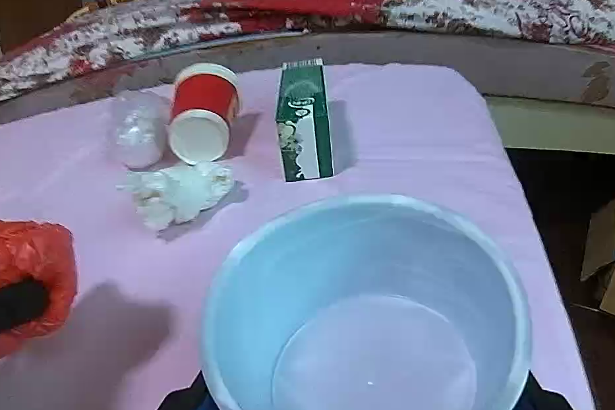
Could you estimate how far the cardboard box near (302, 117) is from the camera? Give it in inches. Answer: Approx. 10.4 in.
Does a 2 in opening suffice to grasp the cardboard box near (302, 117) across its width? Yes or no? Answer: Yes.
